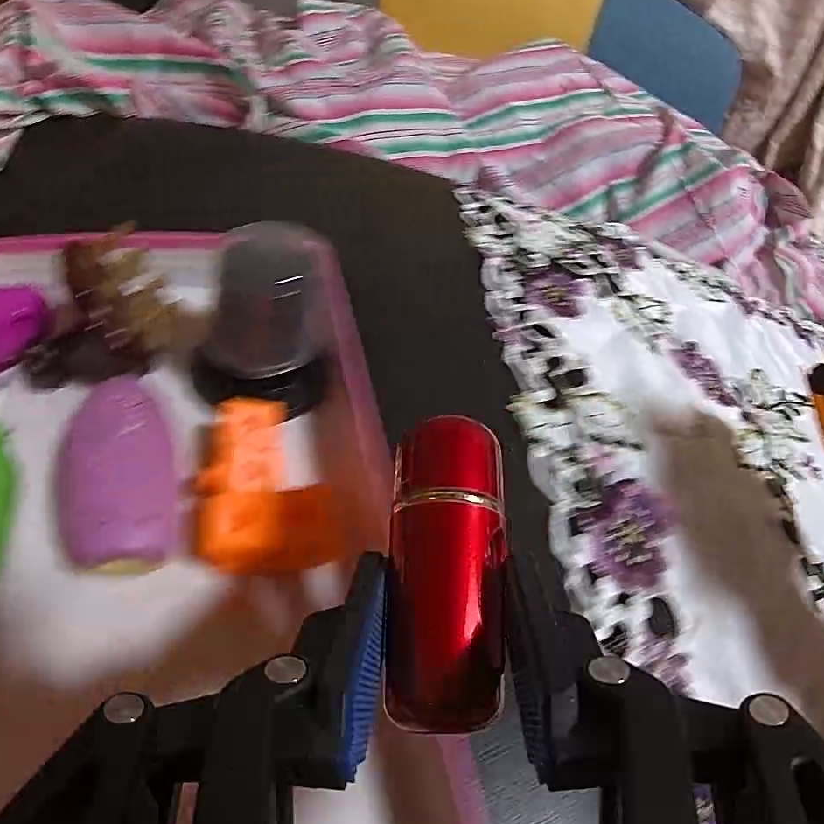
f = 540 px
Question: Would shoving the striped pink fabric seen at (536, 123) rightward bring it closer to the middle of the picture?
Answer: no

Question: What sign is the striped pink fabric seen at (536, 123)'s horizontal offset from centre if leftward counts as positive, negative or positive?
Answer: negative

